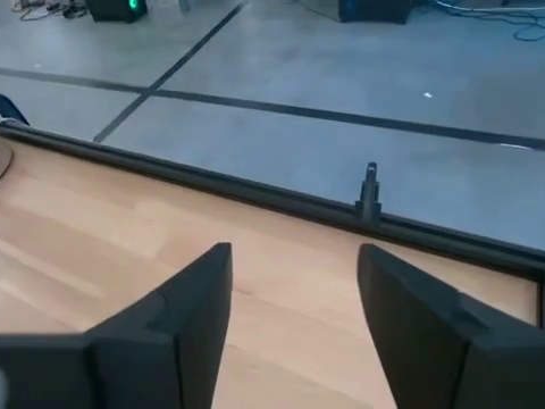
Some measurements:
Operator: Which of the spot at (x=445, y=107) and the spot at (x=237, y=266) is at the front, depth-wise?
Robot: spot at (x=237, y=266)
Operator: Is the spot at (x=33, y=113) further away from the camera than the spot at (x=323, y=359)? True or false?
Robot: true
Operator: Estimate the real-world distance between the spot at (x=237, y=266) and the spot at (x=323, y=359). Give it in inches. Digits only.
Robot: 5.1
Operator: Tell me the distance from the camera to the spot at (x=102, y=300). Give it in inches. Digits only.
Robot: 15.1
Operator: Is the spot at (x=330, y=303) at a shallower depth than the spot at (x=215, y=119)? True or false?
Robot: true
